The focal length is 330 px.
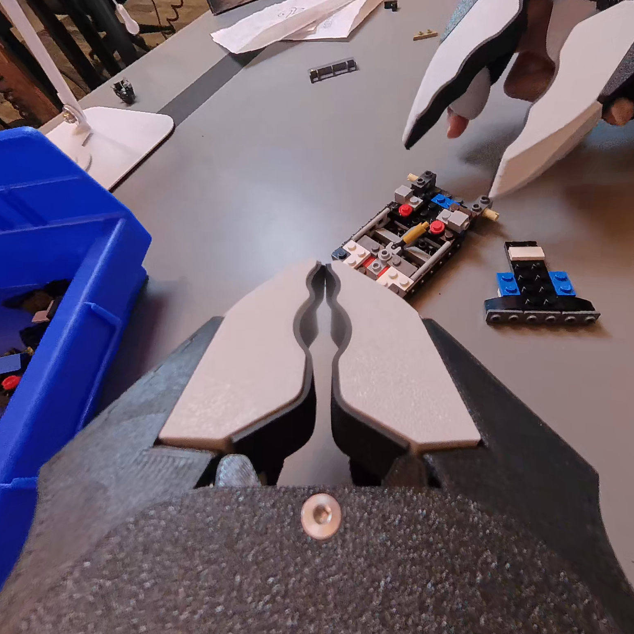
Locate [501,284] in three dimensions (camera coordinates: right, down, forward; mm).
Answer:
(96, -18, 168)

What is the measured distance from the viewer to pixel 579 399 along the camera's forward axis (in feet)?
0.476

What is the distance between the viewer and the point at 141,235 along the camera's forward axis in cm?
20.7

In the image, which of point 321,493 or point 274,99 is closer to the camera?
point 321,493

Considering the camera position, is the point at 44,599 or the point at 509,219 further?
the point at 509,219

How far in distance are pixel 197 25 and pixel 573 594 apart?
0.661 m

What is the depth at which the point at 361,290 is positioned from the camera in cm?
10.5

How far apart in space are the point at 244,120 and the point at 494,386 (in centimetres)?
33.2

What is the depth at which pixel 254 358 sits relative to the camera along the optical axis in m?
0.082

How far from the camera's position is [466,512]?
5.2 centimetres

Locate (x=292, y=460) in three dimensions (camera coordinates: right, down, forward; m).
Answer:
(-0.011, 0.065, 0.160)

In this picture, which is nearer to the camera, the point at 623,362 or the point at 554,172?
the point at 623,362

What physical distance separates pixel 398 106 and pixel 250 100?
0.511 ft

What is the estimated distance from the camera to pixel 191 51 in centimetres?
41.6

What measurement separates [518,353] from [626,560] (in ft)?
0.259

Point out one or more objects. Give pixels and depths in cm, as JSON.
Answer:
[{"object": "chassis", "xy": [406, 235], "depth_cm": 18.6}]

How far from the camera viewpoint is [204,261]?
232mm

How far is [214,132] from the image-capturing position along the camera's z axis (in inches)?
12.16
